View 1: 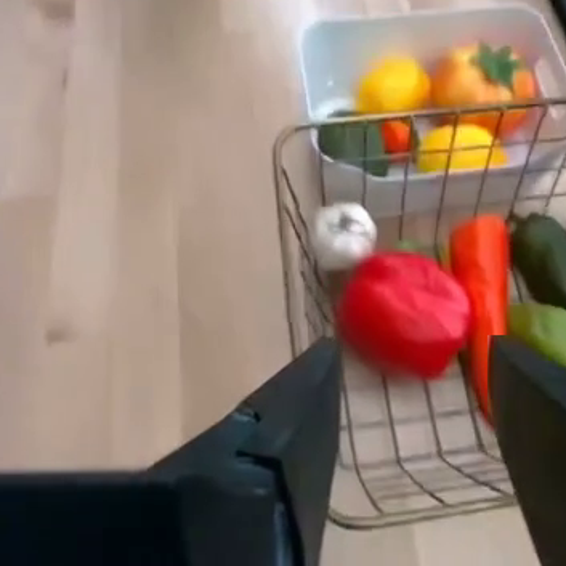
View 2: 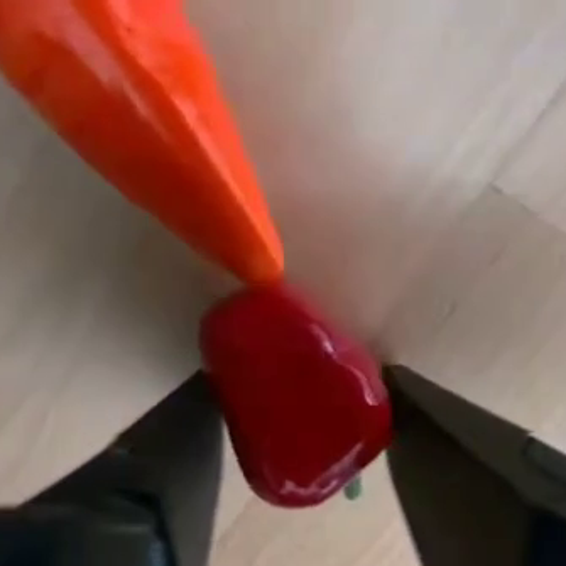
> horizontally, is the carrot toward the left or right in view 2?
left
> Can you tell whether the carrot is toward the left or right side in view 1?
right
